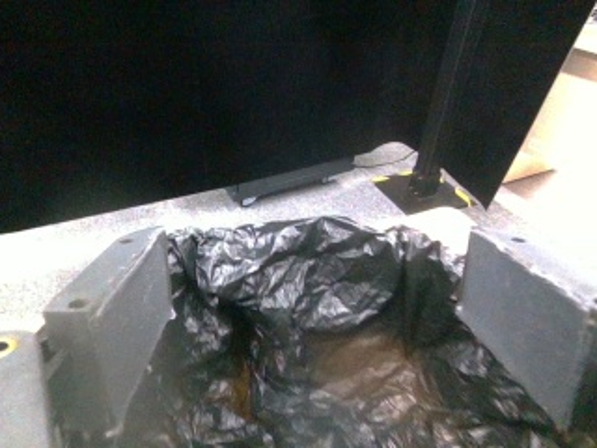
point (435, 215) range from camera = 69.7 centimeters
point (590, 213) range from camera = 180.8 centimeters
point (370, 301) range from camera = 23.0 centimeters
